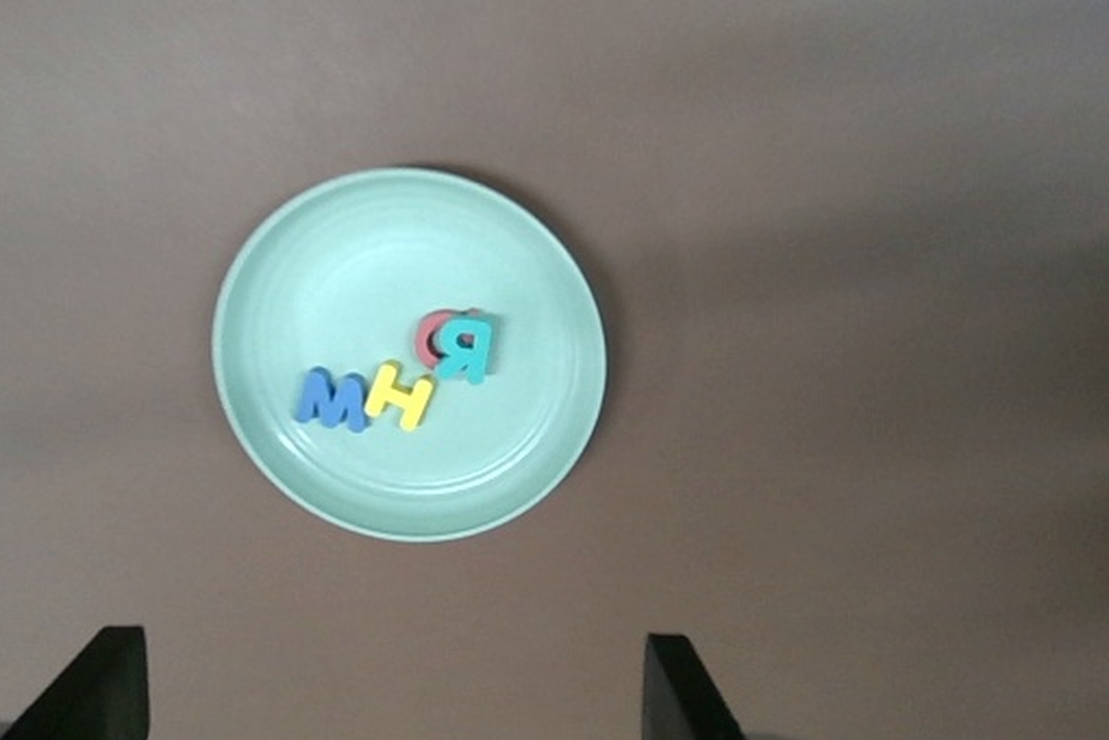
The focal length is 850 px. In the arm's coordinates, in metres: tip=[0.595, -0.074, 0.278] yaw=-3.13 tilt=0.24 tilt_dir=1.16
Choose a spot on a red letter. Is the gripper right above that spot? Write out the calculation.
Red letter: pixel (429, 331)
Spot straight below the gripper: (482, 319)
Gap right in the picture ≈ -0.028 m
Gap up in the picture ≈ -0.009 m
Picture right, in the arm's axes = (cos(yaw), sin(yaw)) = (cos(-3.13), sin(-3.13)) = (-1.000, -0.012)
Picture up, in the arm's axes = (-sin(yaw), cos(yaw)) = (0.012, -1.000)
Move = gap right * picture right + gap up * picture up = -0.028 * (-1.000, -0.012) + (-0.009) * (0.012, -1.000) = (0.028, 0.009) m
New position = tip + move = (0.595, -0.074) + (0.028, 0.009) = (0.623, -0.065) m
Distance to move = sqrt(0.028^2 + 0.009^2) = 0.029 m
Lined up (within 0.02 m)? 0.029 >= 0.02, so no
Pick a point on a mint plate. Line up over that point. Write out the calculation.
Mint plate: pixel (294, 262)
Spot straight below the gripper: (482, 319)
Gap right in the picture ≈ -0.097 m
Gap up in the picture ≈ 0.027 m
Picture right, in the arm's axes = (cos(yaw), sin(yaw)) = (cos(-3.13), sin(-3.13)) = (-1.000, -0.012)
Picture up, in the arm's axes = (-sin(yaw), cos(yaw)) = (0.012, -1.000)
Move = gap right * picture right + gap up * picture up = -0.097 * (-1.000, -0.012) + 0.027 * (0.012, -1.000) = (0.097, -0.026) m
New position = tip + move = (0.595, -0.074) + (0.097, -0.026) = (0.692, -0.100) m
Distance to move = sqrt(0.097^2 + (-0.026)^2) = 0.100 m
Lined up before moving (within 0.02 m)? 0.100 >= 0.02, so no
